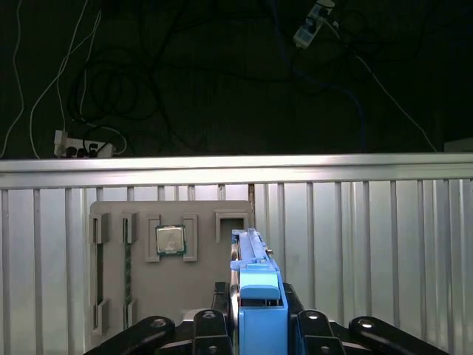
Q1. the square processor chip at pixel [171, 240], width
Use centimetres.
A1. 3.6

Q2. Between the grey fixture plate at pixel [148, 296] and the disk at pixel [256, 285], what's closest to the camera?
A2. disk

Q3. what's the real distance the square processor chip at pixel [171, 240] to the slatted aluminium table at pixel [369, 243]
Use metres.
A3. 0.270

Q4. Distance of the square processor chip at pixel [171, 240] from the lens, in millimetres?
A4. 365

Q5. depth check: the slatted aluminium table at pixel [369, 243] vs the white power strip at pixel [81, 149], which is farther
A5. white power strip

